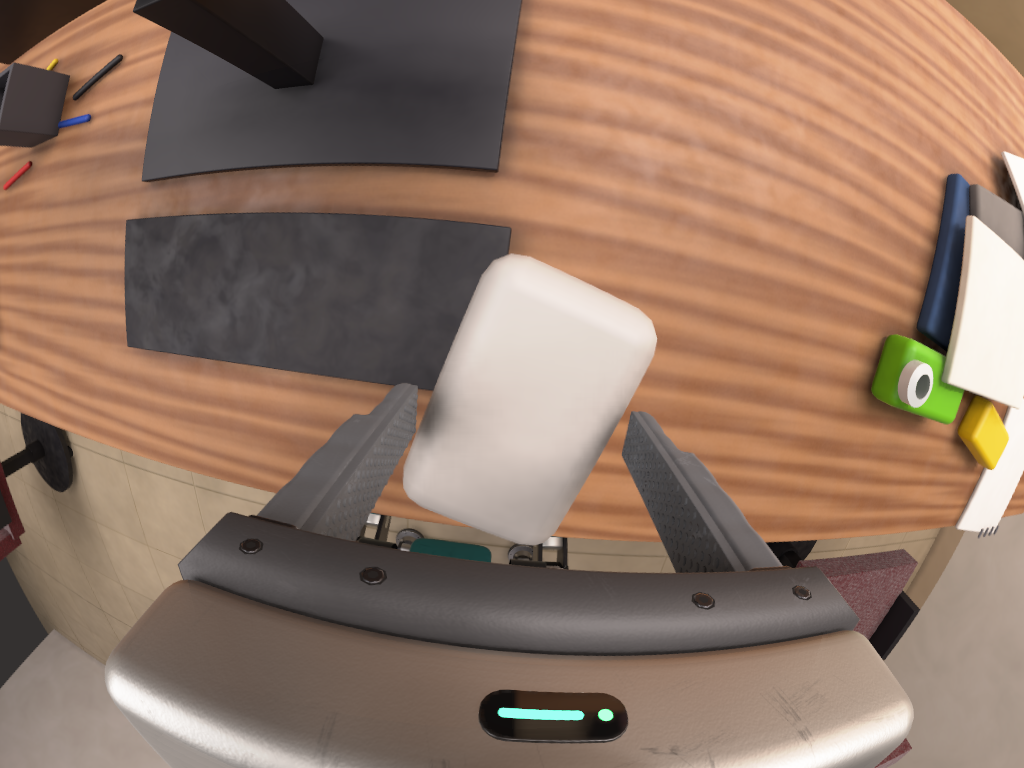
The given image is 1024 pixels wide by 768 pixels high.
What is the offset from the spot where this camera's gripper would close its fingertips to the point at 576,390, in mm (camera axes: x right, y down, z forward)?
(24, -15, -13)

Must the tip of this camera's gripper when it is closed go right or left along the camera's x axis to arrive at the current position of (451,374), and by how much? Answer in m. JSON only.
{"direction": "left", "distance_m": 0.033}

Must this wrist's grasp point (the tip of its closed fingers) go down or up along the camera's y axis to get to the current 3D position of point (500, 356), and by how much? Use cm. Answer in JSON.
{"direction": "up", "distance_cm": 3.0}

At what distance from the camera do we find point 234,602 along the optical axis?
0.172ft

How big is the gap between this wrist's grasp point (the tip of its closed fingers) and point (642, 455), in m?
0.06

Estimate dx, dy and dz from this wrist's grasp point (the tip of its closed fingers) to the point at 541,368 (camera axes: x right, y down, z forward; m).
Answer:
(0.008, -0.025, -0.016)

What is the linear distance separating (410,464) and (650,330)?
13.3 cm

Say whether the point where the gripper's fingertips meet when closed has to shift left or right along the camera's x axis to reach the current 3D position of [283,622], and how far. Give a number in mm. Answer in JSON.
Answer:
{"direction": "left", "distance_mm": 38}

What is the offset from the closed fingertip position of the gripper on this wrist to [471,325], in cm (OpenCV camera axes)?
(-2.3, -4.4, -1.5)

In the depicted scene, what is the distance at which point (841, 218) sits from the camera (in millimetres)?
393

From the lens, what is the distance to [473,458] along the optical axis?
0.671 feet

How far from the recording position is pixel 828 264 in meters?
0.41

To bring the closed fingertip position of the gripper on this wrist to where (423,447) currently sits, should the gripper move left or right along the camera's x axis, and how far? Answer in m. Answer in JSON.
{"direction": "left", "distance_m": 0.048}

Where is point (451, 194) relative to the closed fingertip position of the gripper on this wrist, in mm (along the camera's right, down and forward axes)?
(-65, -205, 196)

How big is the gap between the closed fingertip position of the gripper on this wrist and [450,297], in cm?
23.6

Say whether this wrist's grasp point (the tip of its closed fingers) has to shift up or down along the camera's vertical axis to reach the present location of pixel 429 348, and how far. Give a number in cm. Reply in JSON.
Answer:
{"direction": "up", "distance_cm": 5.3}

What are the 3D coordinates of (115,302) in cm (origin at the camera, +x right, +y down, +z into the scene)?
(-56.0, -11.5, 43.3)

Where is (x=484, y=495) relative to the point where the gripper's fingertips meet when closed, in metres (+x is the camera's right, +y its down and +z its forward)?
(-0.019, 0.037, 0.003)

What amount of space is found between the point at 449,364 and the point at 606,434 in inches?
3.18

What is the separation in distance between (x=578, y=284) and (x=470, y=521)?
128 millimetres
